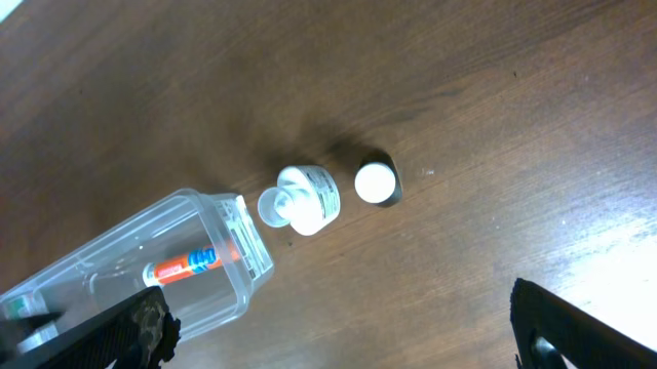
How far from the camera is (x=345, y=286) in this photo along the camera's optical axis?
0.380 metres

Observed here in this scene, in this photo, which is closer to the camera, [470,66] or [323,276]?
[470,66]

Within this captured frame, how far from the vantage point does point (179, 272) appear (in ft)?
1.297

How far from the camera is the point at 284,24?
377mm

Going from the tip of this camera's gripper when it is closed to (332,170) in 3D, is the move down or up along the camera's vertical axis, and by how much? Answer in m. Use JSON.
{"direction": "up", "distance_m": 0.049}

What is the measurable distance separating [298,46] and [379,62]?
9.4 centimetres

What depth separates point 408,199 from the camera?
1.165 feet

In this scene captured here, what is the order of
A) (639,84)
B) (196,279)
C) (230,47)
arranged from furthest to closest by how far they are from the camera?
(196,279) > (230,47) > (639,84)

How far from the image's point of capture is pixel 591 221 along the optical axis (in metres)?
0.312

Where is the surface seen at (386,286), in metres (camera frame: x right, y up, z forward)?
(0.067, -0.114, 0.368)

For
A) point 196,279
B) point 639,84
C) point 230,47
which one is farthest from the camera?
point 196,279

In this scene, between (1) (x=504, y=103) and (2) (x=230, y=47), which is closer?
(1) (x=504, y=103)

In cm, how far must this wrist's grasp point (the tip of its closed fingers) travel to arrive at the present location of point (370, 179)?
16.6

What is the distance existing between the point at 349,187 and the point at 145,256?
29.8cm

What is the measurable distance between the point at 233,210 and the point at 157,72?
217mm

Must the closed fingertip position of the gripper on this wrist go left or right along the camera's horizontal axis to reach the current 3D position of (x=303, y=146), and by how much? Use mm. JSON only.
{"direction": "left", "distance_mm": 25}

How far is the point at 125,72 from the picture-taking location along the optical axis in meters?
0.439

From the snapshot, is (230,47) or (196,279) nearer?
(230,47)

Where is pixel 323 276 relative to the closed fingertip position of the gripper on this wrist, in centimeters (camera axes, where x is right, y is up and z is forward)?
(-0.2, -7.3, 29.1)

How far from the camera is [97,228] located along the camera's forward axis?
47.0 centimetres

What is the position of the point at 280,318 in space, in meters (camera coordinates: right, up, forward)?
(-0.054, -0.165, 0.404)

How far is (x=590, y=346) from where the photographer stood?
6.1cm

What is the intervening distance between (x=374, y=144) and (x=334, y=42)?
120 millimetres

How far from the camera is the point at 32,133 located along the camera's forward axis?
19.30 inches

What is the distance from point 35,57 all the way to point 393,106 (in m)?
0.518

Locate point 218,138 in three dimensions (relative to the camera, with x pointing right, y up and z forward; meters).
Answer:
(-0.132, 0.055, 0.409)

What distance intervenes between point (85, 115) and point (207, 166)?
20.8 cm
